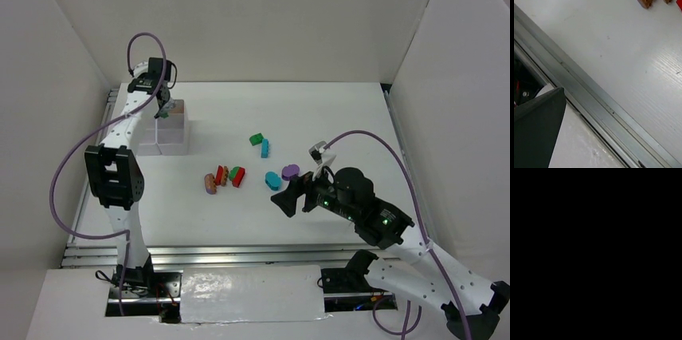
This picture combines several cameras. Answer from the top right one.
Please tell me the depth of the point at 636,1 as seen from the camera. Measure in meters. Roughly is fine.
0.45 m, roughly.
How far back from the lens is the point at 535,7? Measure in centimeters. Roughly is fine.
I'd say 61 cm.
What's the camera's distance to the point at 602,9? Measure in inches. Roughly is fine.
Approximately 19 in.
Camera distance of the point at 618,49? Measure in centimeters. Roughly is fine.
It's about 45 cm away.
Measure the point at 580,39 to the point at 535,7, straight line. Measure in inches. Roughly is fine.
Roughly 8 in.
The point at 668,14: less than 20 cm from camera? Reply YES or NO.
NO
